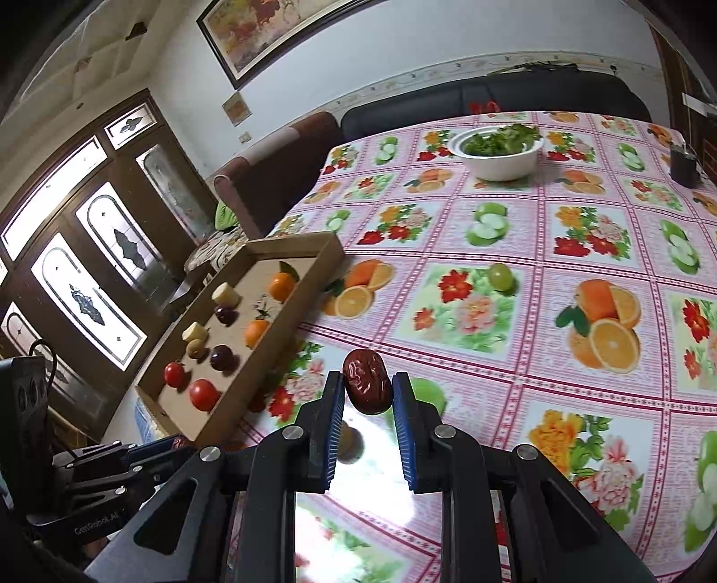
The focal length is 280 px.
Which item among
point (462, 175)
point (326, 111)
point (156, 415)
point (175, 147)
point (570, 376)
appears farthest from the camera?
point (175, 147)

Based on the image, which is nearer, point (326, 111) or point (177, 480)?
point (177, 480)

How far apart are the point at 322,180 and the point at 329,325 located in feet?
1.50

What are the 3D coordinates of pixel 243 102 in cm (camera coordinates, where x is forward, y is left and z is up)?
(176.9, 109.8, 184.0)

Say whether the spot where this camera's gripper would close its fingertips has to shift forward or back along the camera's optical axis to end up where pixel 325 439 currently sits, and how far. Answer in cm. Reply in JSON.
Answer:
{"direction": "back", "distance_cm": 5.1}

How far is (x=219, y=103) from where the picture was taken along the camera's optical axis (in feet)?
5.99

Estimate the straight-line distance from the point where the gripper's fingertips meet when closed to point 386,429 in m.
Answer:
0.07

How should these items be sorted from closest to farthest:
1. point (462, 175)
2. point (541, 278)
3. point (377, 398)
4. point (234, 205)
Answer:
1. point (377, 398)
2. point (541, 278)
3. point (462, 175)
4. point (234, 205)

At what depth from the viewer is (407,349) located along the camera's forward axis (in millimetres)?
220

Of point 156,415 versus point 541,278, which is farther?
point 156,415

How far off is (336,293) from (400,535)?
243 mm

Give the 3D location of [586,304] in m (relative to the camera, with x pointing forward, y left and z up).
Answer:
(0.170, -0.177, 0.003)

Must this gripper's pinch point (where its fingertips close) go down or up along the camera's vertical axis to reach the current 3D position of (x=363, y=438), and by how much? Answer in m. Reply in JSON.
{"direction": "down", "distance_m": 0.055}

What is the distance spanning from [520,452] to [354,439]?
0.451ft

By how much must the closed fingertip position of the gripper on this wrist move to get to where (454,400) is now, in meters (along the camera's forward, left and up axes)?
(0.044, -0.059, -0.026)

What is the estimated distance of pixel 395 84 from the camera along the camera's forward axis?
1.31 metres

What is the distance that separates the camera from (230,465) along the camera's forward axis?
0.07 m

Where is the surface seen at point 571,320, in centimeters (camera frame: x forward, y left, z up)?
(17.0, -15.8, -0.9)

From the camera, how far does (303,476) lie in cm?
6.6

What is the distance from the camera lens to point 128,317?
2.16 metres

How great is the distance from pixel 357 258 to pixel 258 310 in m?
0.14

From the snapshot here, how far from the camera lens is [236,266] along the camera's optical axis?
0.42 m

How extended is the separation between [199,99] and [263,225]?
207.8 cm

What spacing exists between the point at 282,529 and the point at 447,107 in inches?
62.93

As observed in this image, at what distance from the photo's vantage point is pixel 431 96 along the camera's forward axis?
1.14 m

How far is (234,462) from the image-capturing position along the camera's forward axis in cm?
6.7
